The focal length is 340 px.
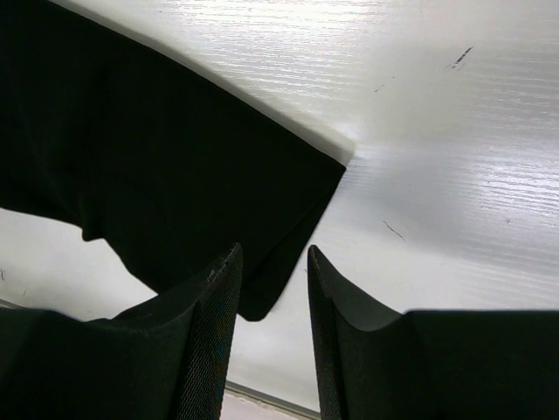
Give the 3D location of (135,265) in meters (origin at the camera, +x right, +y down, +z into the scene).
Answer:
(-0.122, 0.047, 0.275)

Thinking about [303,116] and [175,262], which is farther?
[175,262]

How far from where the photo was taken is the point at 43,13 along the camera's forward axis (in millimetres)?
192

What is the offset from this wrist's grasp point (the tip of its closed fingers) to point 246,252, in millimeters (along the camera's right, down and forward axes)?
(-21, 11, 82)

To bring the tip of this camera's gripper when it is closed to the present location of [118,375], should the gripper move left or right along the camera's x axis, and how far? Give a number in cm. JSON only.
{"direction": "left", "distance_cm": 2.0}

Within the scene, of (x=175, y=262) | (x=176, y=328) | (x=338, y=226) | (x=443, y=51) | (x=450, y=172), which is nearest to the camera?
(x=176, y=328)

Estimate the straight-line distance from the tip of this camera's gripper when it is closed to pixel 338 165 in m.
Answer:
0.06

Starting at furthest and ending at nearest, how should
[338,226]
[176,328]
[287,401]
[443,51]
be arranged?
[287,401] > [338,226] > [443,51] > [176,328]

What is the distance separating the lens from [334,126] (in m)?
0.18

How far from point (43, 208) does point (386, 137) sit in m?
0.28

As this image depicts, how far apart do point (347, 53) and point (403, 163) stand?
2.43 inches

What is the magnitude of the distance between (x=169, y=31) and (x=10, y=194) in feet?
0.67

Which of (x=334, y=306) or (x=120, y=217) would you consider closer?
(x=334, y=306)

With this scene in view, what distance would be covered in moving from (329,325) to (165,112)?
0.538ft

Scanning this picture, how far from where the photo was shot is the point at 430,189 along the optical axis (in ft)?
0.59

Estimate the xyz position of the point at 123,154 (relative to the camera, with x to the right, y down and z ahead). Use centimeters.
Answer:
(-10.9, -3.5, 22.7)

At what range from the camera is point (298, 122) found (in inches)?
7.34

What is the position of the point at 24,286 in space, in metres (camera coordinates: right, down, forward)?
(-0.340, 0.102, 0.437)

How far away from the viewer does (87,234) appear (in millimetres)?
284

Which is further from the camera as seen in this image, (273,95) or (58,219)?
(58,219)

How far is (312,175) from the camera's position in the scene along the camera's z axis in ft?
0.61

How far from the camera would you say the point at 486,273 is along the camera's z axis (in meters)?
0.20

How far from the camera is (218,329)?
0.10 m

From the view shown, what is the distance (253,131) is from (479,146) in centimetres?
11.3

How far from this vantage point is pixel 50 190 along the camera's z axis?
272mm

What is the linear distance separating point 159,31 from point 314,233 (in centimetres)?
14.8

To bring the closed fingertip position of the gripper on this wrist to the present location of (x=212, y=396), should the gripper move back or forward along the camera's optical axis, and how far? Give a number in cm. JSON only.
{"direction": "back", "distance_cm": 5.1}
